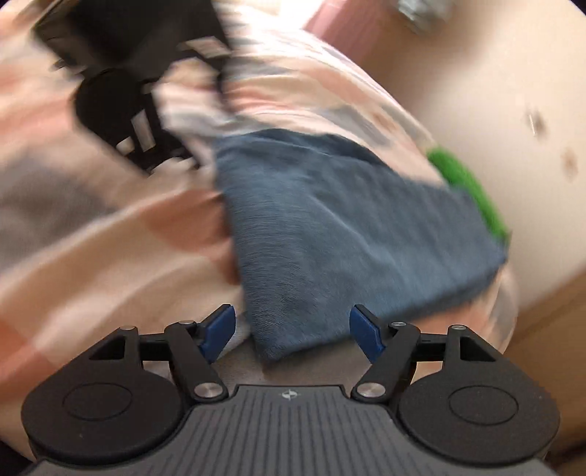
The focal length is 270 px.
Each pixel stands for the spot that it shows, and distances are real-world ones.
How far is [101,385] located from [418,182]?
450 mm

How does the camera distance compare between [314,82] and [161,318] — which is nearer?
[161,318]

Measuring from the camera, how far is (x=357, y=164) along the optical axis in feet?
1.116

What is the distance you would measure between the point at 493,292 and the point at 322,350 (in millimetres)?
377

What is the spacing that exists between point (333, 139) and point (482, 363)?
1.153ft

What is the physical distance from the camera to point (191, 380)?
0.059 m

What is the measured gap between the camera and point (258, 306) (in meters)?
0.170

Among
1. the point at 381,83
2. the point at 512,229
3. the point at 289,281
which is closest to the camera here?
the point at 289,281

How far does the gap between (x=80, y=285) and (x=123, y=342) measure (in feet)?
0.307

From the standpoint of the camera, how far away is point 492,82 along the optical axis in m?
1.097

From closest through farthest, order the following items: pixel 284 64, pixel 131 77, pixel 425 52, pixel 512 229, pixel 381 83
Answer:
1. pixel 131 77
2. pixel 284 64
3. pixel 512 229
4. pixel 425 52
5. pixel 381 83

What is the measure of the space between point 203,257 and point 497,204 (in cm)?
160.5

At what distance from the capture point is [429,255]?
0.315 metres

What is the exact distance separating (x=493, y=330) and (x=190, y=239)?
452 mm

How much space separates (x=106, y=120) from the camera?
11.9 centimetres

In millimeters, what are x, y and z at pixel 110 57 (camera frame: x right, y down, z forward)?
(-88, -92, 87)

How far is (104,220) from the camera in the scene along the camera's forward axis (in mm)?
163

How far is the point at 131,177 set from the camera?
0.636 feet

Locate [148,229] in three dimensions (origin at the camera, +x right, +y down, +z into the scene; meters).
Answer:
(-0.102, -0.011, 0.178)

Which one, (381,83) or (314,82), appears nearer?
(314,82)

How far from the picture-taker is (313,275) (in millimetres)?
204

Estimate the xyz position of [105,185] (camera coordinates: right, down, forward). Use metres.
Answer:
(-0.147, -0.048, 0.178)

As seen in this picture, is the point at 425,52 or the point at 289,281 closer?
the point at 289,281
